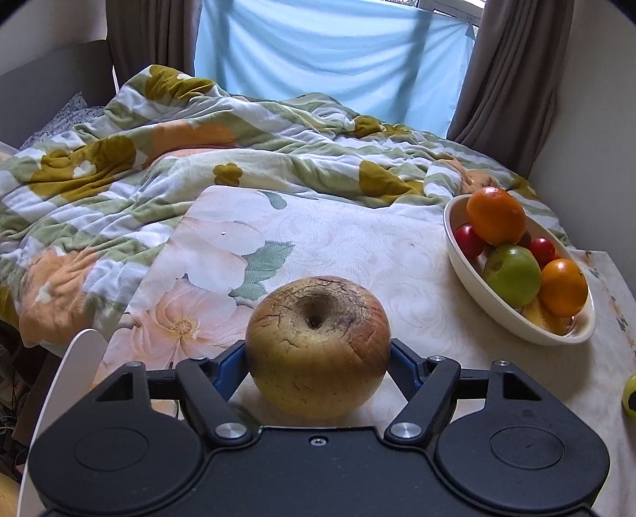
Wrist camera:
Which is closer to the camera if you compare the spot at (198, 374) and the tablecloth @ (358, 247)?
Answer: spot at (198, 374)
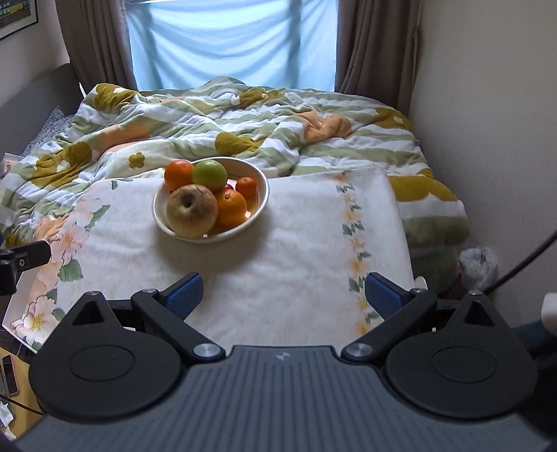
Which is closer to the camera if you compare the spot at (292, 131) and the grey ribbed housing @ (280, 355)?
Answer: grey ribbed housing @ (280, 355)
